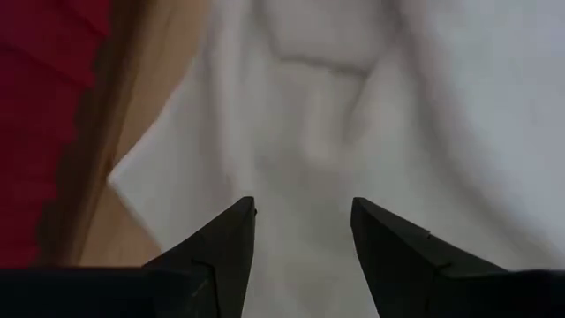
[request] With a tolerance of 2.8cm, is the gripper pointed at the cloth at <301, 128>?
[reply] Yes
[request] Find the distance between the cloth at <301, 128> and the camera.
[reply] Approx. 17.5cm
